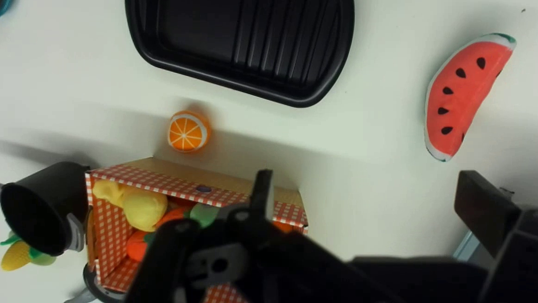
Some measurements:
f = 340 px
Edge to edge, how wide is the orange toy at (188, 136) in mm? 50
